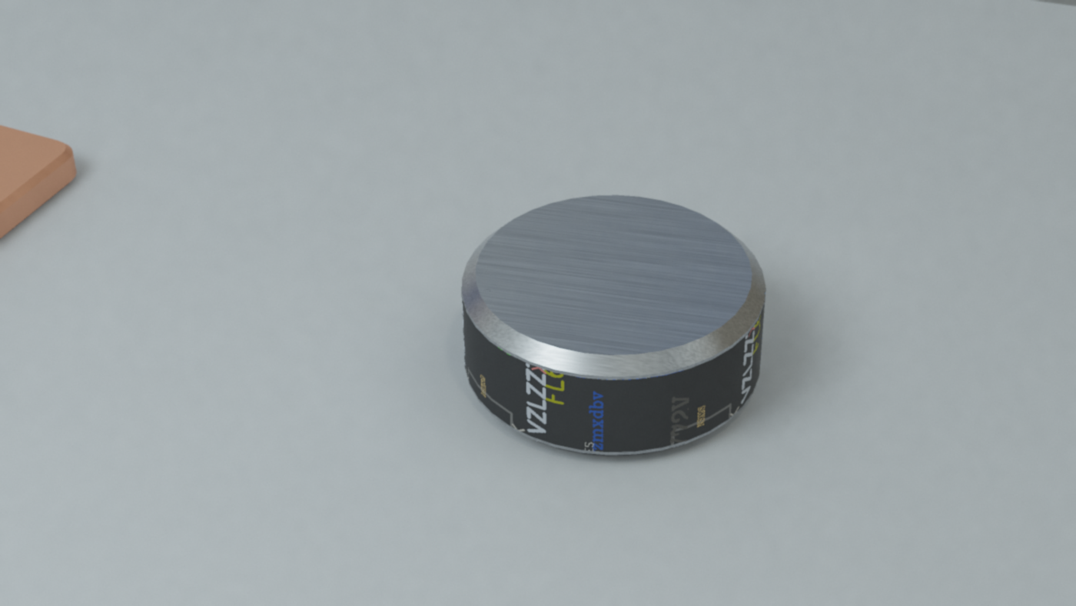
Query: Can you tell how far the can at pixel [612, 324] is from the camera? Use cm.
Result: 51.2
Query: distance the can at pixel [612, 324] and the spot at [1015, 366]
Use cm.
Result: 12.5
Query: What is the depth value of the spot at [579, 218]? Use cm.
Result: 55.3
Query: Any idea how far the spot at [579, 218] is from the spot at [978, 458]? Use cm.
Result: 13.1
